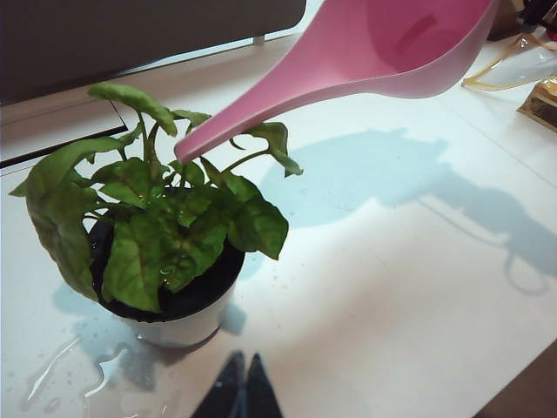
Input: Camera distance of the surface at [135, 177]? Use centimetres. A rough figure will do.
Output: The camera is 27 centimetres from the surface at [135, 177].
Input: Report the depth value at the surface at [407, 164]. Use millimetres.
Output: About 627 millimetres.
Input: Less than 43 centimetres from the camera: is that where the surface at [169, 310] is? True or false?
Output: True
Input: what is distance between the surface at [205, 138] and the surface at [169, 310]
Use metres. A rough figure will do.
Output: About 0.14 metres.
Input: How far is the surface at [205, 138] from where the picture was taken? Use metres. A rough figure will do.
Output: I'd estimate 0.24 metres.
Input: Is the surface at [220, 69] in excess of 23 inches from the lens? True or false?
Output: True
